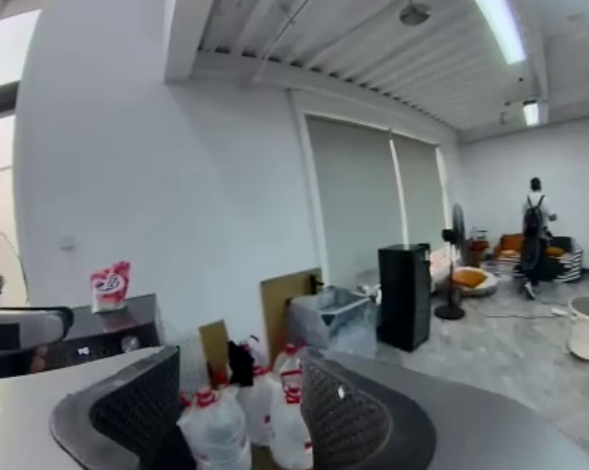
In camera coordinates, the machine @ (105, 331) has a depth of 1.8 ft.
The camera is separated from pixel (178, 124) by 4.7 ft.
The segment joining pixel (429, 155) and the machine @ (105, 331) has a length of 16.7 ft.
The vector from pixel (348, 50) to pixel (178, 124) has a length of 5.6 ft.
